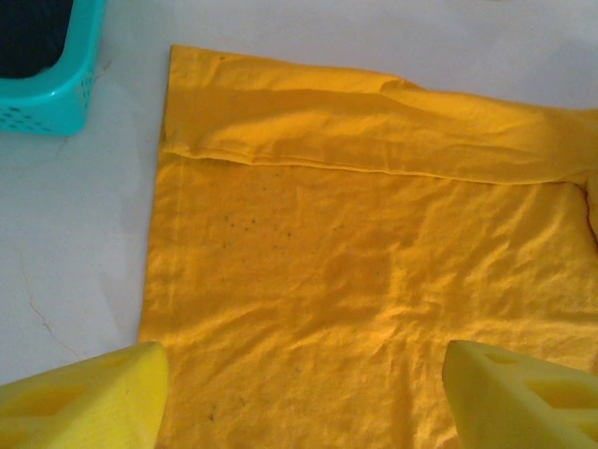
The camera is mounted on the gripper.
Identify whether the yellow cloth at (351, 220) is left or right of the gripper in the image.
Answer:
Right, no doubt.
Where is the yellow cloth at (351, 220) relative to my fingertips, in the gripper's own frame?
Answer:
Move the gripper 4.0 cm to the right, 5.8 cm down and 20.9 cm forward.
